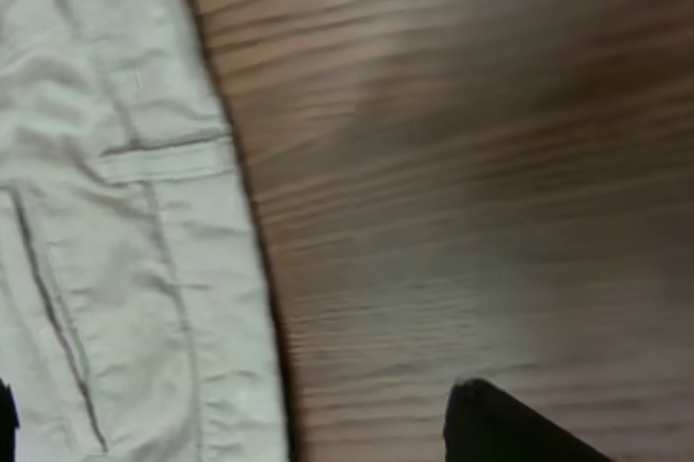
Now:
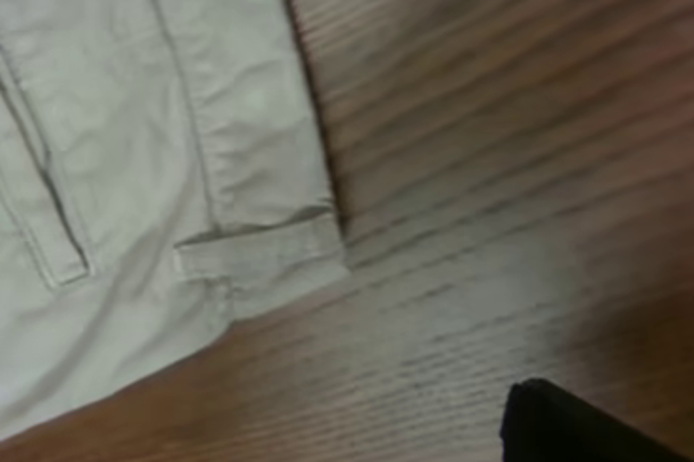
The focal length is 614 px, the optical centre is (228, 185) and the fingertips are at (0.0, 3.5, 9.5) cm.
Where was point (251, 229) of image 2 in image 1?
out of view
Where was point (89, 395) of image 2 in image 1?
out of view
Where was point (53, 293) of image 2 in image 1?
[80, 460]
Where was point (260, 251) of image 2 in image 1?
out of view
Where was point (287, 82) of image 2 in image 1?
[268, 393]
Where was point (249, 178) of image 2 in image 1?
[230, 445]
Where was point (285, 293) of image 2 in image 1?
out of view
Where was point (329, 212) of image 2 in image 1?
out of view
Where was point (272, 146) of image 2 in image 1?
[249, 429]
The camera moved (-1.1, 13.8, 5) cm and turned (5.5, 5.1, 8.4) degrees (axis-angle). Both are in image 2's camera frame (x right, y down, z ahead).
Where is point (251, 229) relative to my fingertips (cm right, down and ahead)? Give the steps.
Same point in image 1: out of view, so can't triangulate
Depth by eye ~ 19.5 cm
Right of the camera = (x - centre x) * depth / focal length = (251 - 228) * 19.5 / 614 = 0.7 cm
Down from the camera = (y - centre y) * depth / focal length = (229 - 185) * 19.5 / 614 = 1.4 cm
From the fingertips = (right, down, depth) - fingertips = (0.7, 1.4, 19.5) - (0.0, 3.5, 9.5) = (0.7, -2.1, 10.0) cm
Between the fingers? no
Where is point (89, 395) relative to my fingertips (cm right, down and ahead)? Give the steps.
Same point in image 1: out of view, so can't triangulate
Depth by eye ~ 23.5 cm
Right of the camera = (x - centre x) * depth / focal length = (89 - 228) * 23.5 / 614 = -5.3 cm
Down from the camera = (y - centre y) * depth / focal length = (395 - 185) * 23.5 / 614 = 8.0 cm
From the fingertips = (right, down, depth) - fingertips = (-5.3, 8.0, 23.5) - (0.0, 3.5, 9.5) = (-5.3, 4.5, 14.0) cm
Between the fingers? no
